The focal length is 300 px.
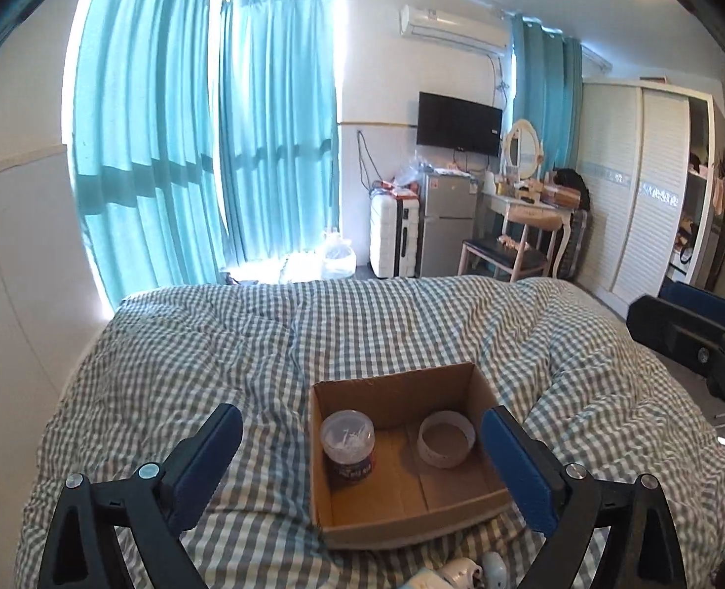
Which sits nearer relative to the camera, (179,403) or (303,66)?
(179,403)

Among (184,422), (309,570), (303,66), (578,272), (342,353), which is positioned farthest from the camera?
(578,272)

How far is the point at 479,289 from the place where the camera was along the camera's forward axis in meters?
0.706

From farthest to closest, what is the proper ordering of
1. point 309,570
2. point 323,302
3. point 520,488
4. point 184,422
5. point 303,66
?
point 303,66, point 323,302, point 184,422, point 309,570, point 520,488

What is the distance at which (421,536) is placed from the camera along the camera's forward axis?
0.230m

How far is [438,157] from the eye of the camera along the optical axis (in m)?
2.181

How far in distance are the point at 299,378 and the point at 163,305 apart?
0.450 metres

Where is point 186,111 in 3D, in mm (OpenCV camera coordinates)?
(-991, -1079, 1294)

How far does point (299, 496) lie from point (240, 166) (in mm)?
2350

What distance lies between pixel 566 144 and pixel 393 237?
204.7cm

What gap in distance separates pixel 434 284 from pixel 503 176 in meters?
1.997

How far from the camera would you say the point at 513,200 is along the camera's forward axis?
2042 millimetres

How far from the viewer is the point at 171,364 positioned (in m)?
0.418

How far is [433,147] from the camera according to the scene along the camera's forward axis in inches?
84.25

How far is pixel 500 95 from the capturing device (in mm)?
1981

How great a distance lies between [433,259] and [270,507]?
2076 mm

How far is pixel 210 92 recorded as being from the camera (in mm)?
1635

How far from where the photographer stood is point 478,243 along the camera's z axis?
181.4cm

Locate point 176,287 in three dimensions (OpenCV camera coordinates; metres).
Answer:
(-0.513, -0.030, 0.731)

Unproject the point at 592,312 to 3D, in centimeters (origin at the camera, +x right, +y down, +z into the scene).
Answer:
(55.8, 3.0, 58.2)

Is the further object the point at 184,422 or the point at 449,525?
the point at 184,422

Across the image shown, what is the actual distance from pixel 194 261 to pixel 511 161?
2.511m

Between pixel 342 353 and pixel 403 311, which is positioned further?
pixel 403 311
